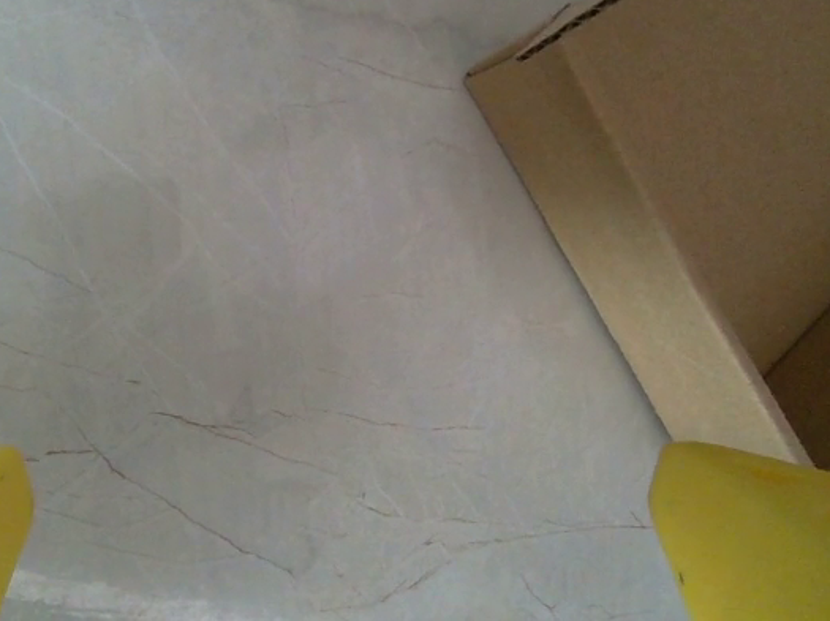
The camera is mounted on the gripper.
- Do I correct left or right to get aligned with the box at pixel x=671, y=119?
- Right
